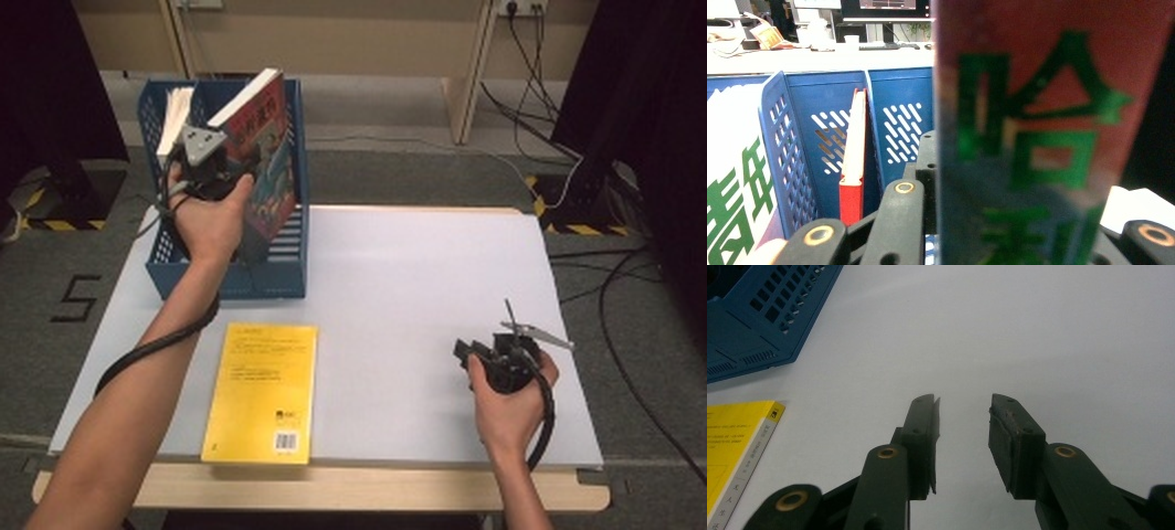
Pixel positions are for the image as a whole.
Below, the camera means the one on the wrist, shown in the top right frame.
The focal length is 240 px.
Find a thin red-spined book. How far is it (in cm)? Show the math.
Location: (853, 166)
Edges: (844, 156), (865, 157)
Span in the image = sqrt((865 - 844)^2 + (157 - 156)^2) = 21 px
Real span ≈ 1.3 cm
Distance from the camera = focal length * real span / span in the image = 240 * 1.3 / 21 = 14.9 cm
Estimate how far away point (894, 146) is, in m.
0.327
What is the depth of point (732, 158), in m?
0.142
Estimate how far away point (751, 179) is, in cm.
15.8
